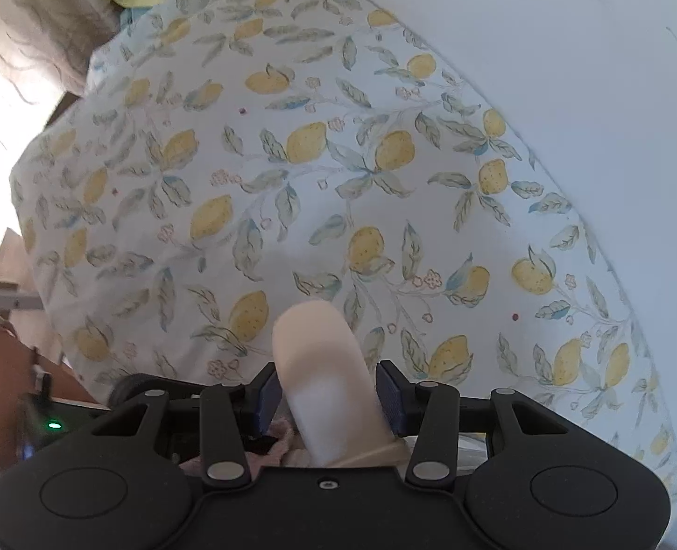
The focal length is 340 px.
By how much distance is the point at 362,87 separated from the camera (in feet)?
0.991

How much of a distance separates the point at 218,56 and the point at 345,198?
0.225 meters

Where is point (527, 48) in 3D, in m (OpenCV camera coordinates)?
(0.163, -0.195, 0.215)

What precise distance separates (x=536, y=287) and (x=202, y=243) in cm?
29.1

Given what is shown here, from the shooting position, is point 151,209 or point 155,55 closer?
point 151,209

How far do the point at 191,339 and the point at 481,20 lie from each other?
38.3cm

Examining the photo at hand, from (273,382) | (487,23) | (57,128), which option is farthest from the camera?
(57,128)

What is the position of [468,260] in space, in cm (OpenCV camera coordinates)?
(10.9, -1.3, 27.3)

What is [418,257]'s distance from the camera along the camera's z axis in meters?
0.273

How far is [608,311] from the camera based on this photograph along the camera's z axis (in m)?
0.266

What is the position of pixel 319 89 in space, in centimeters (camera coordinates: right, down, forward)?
(-1.8, -18.1, 30.1)

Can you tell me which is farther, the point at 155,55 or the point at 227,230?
the point at 155,55

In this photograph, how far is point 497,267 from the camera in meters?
0.272

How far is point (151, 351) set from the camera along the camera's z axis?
0.844 feet

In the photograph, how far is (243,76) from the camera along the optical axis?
0.995 ft

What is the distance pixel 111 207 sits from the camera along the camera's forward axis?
0.275 meters

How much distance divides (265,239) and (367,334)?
0.111 meters

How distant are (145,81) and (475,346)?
17.06 inches

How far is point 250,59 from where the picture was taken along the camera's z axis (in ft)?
1.007

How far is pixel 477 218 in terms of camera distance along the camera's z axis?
280 mm

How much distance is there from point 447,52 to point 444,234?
0.209 m

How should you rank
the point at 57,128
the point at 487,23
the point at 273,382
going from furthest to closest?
the point at 57,128 → the point at 487,23 → the point at 273,382

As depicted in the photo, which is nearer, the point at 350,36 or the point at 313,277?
the point at 313,277
